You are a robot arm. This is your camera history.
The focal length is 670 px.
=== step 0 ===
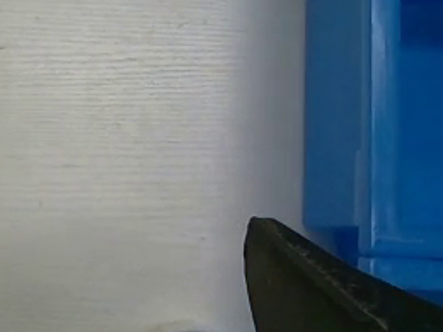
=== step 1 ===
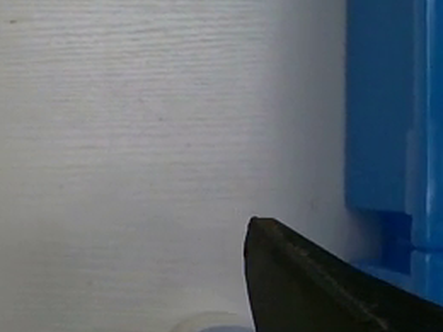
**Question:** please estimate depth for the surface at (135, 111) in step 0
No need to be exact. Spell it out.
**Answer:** fourteen inches

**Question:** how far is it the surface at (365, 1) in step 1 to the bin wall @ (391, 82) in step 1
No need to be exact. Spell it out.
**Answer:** two inches

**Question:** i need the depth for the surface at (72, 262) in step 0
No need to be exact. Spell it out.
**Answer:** thirteen inches

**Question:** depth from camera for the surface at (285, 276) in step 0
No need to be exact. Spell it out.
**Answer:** five inches

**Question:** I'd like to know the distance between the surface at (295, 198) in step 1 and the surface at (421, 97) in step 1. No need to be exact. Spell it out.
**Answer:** four inches

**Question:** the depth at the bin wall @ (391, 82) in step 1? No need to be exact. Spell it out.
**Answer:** eleven inches

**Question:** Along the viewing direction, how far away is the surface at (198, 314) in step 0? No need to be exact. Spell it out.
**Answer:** fourteen inches

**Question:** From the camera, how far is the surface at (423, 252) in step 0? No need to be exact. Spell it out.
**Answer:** ten inches

